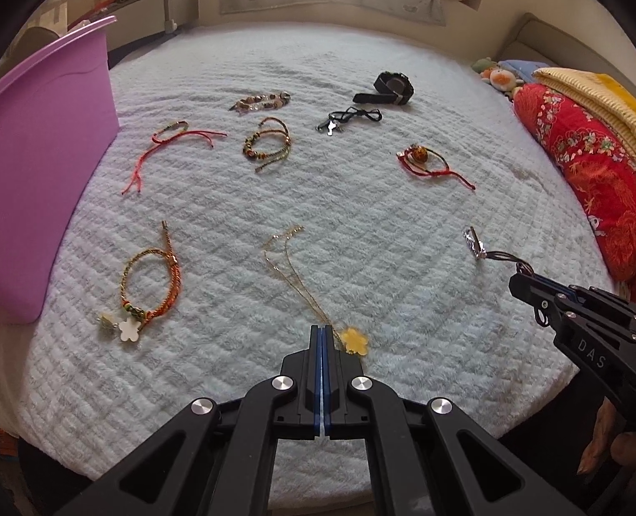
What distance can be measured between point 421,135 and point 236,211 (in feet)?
0.88

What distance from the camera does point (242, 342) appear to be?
0.487 feet

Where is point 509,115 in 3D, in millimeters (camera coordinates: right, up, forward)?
(588, 453, 535)

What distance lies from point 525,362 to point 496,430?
6.9cm

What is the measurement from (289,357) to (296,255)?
9.9 cm

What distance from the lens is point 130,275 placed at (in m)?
0.16

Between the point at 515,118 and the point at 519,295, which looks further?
the point at 515,118

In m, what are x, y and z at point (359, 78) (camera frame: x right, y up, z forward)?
(0.078, 0.351, 0.404)

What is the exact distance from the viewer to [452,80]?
1.891ft

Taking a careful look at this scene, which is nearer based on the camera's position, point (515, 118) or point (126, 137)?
point (126, 137)

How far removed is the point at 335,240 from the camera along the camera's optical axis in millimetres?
197

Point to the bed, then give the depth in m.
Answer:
(362, 223), 0.209 m

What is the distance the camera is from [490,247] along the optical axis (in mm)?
220

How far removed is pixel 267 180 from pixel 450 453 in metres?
0.23

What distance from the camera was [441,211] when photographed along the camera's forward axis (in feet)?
0.77

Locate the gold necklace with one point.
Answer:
[297,277]

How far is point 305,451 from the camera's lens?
121 mm

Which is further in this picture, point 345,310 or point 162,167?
point 162,167

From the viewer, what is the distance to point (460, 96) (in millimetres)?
483
